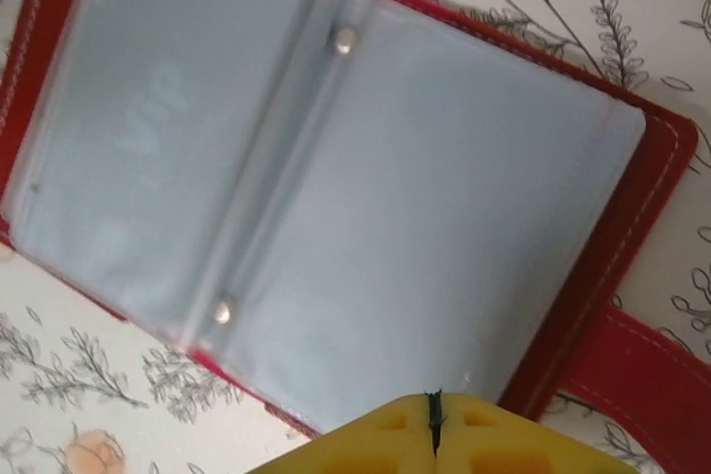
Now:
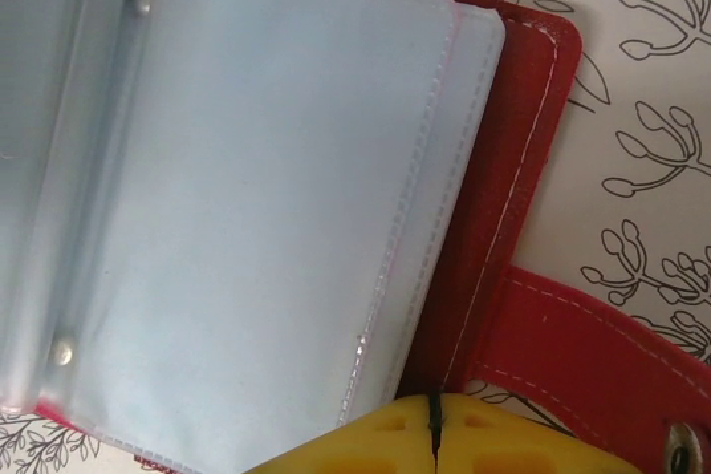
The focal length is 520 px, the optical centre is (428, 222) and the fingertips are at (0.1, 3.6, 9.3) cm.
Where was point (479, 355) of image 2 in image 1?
[572, 372]
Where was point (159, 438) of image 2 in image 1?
[297, 396]
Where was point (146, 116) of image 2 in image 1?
[331, 136]
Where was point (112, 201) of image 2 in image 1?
[289, 199]
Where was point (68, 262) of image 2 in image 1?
[242, 242]
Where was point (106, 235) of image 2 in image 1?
[279, 226]
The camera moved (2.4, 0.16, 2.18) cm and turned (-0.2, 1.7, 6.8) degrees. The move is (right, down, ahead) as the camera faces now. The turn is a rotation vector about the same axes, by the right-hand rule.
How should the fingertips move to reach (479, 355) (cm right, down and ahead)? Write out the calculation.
Match in image 1: (572, 372)
Lens distortion: small
Without the rotation = (572, 372) rotated by (0.2, -1.7, -6.8) degrees = (572, 352)
Disparity in x = 572 - 479 = 93 px
Pixels from centre = 572 - 428 = 144 px
Depth = (focal length · move right - pixels from centre · move ahead) / disparity = (520 · 2.4 - 144 · 2.18) / 93 = (1248 - 313.92) / 93 = 934.08 / 93 = 10.0 cm
Right of the camera = (x - centre x) · depth / focal length = (479 - 428) · 10.0 / 520 = 1.0 cm
Down from the camera = (y - centre y) · depth / focal length = (355 - 222) · 10.0 / 520 = 2.6 cm
Offset = (right, down, depth) - fingertips = (1.0, 2.6, 10.0) - (0.1, 3.6, 9.3) = (0.9, -1.0, 0.7) cm
If I closed now, would that point be between the fingertips? maybe
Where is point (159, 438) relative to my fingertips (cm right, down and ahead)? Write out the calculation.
Match in image 1: (297, 396)
Lens distortion: small
Without the rotation = (297, 396) rotated by (0.2, -1.7, -6.8) degrees = (302, 411)
Disparity in x = 302 - 159 = 143 px
Pixels from centre = 302 - 428 = -126 px
Depth = (focal length · move right - pixels from centre · move ahead) / disparity = (520 · 2.4 - (-126) · 2.18) / 143 = (1248 - (-274.68)) / 143 = 1522.68 / 143 = 10.6 cm
Right of the camera ≈ -5.6 cm
Down from the camera ≈ 4.5 cm
Offset = (right, down, depth) - fingertips = (-5.6, 4.5, 10.6) - (0.1, 3.6, 9.3) = (-5.7, 0.9, 1.3) cm
If I closed now, would that point be between the fingertips? no
